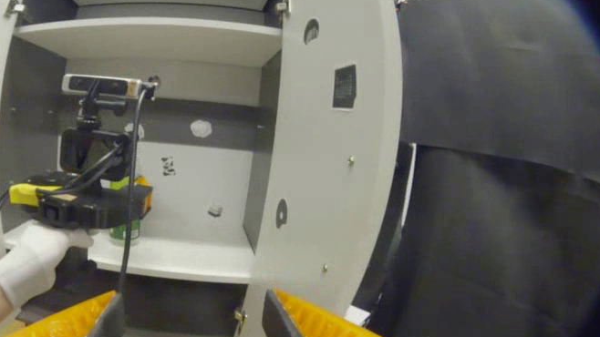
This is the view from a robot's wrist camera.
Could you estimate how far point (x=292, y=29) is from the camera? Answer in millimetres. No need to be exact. 393
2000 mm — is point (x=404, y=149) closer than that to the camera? yep
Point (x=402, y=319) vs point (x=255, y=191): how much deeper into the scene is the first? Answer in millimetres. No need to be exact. 306
